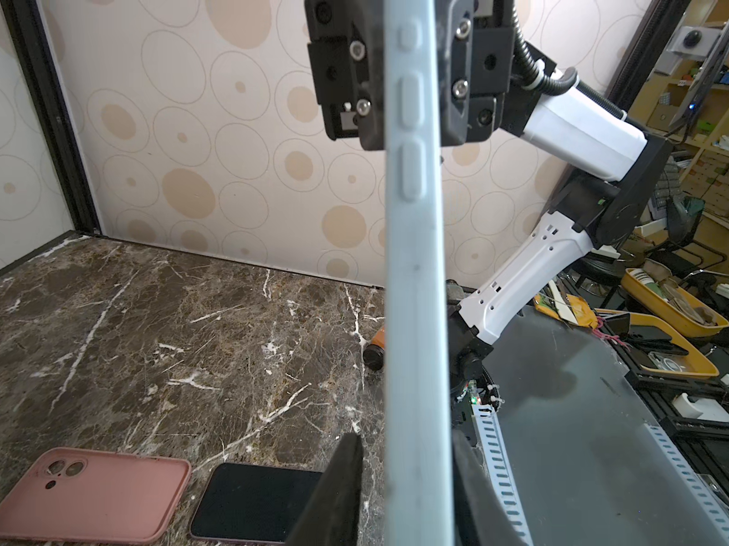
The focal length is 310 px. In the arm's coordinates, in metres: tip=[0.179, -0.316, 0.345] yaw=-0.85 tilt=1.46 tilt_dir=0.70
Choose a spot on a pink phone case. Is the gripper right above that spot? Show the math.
Pink phone case: at (112, 501)
Spot straight below the gripper: (399, 449)
Gap right in the picture ≈ -0.235 m
Gap up in the picture ≈ 0.099 m, ignoring height (the point only appears below the landing spot because of the viewpoint)
Picture right, in the arm's axes = (cos(yaw), sin(yaw)) = (cos(-0.85), sin(-0.85)) = (0.660, -0.751)
Picture up, in the arm's axes = (-sin(yaw), cos(yaw)) = (0.751, 0.660)
Move = gap right × picture right + gap up × picture up = -0.235 × (0.660, -0.751) + 0.099 × (0.751, 0.660) = (-0.081, 0.242) m
Target = tip + move = (0.179, -0.316) + (-0.081, 0.242) = (0.098, -0.074) m
Length of the move = √((-0.081)² + 0.242²) = 0.255 m
Lined up (within 0.02 m)? 0.255 ≥ 0.02, so no
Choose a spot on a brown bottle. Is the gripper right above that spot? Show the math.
Brown bottle: at (374, 353)
Spot straight below the gripper: (399, 449)
Gap right in the picture ≈ 0.024 m, ignoring height (the point only appears left of the landing spot because of the viewpoint)
Gap up in the picture ≈ 0.323 m
Picture right, in the arm's axes = (cos(yaw), sin(yaw)) = (cos(-0.85), sin(-0.85)) = (0.660, -0.751)
Picture up, in the arm's axes = (-sin(yaw), cos(yaw)) = (0.751, 0.660)
Move = gap right × picture right + gap up × picture up = 0.024 × (0.660, -0.751) + 0.323 × (0.751, 0.660) = (0.258, 0.195) m
Target = tip + move = (0.179, -0.316) + (0.258, 0.195) = (0.437, -0.121) m
Length of the move = √(0.258² + 0.195²) = 0.323 m
Lined up (within 0.02 m)? 0.323 ≥ 0.02, so no
